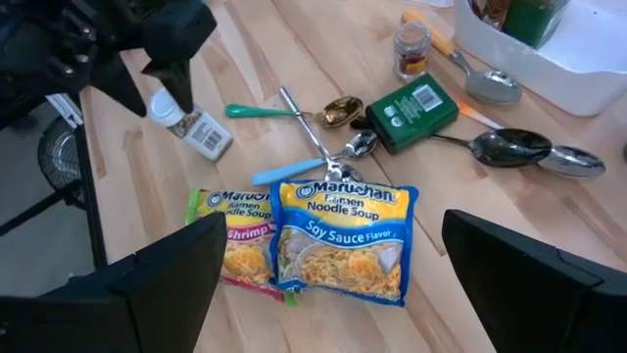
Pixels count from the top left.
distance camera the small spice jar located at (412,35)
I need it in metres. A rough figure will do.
That's 0.34 metres.
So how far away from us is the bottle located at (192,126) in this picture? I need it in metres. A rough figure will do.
The camera is 0.36 metres from the bottle located at (192,126).
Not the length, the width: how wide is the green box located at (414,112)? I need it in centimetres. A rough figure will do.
Looks like 8 centimetres.
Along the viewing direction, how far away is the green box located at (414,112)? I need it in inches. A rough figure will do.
Somewhere near 13 inches.
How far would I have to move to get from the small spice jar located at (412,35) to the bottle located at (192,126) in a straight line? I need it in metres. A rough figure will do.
Estimated: 0.26 metres.
